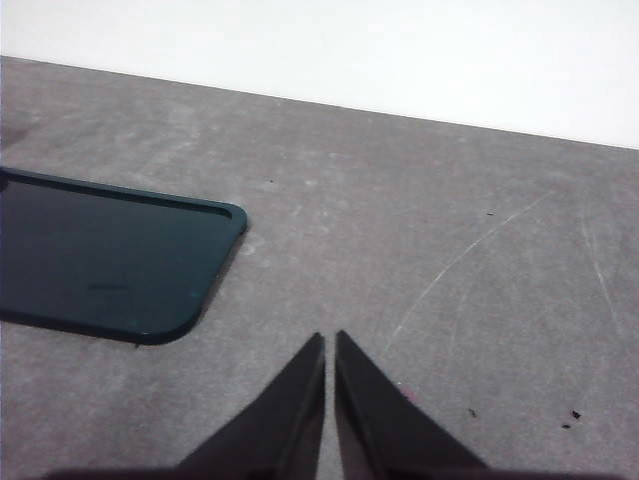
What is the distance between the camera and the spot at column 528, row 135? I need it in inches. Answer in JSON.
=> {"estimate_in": 27.0}
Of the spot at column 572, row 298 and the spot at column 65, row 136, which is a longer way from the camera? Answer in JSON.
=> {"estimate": "spot at column 65, row 136"}
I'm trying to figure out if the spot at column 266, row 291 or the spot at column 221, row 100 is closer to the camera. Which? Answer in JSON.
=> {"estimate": "spot at column 266, row 291"}
